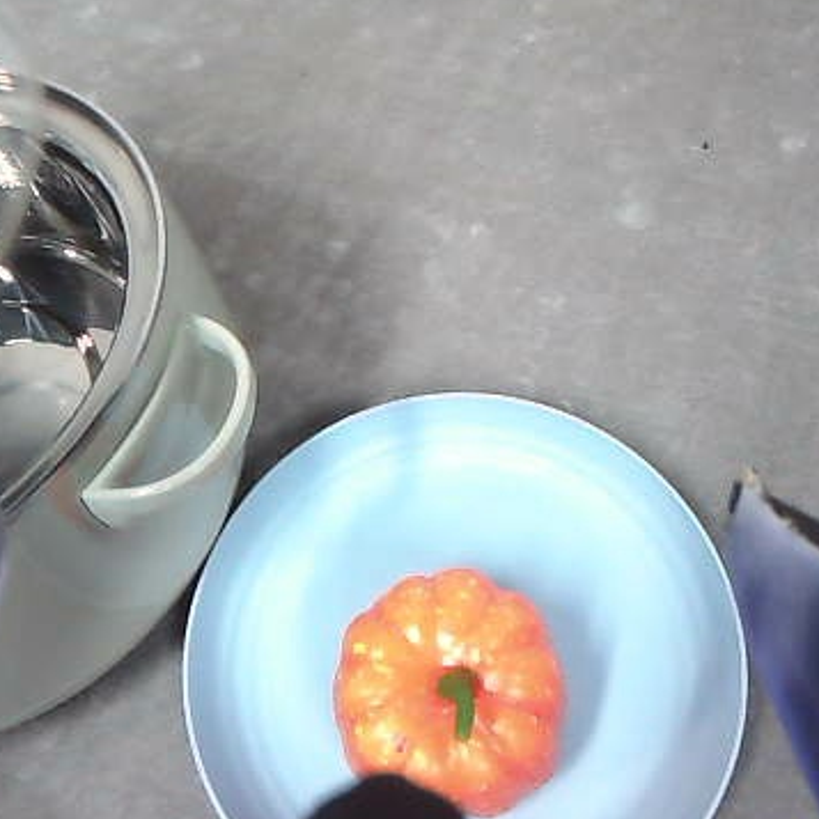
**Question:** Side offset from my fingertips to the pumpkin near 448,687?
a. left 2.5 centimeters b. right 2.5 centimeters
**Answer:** b. right 2.5 centimeters

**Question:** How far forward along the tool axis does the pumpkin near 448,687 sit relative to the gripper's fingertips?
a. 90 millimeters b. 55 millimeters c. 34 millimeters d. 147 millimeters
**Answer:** d. 147 millimeters

